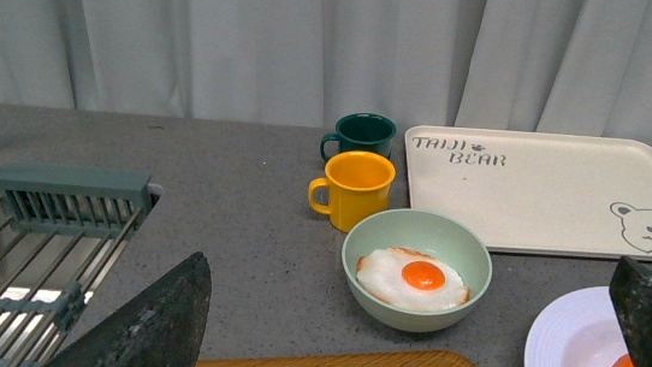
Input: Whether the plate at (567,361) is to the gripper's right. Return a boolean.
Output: True
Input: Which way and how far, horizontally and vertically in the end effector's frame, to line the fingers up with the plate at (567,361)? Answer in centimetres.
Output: Right by 15.8cm and down by 25.2cm.
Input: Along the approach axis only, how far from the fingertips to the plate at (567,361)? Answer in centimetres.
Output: ~18.6cm.
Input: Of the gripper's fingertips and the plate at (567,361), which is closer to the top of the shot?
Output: The gripper's fingertips.
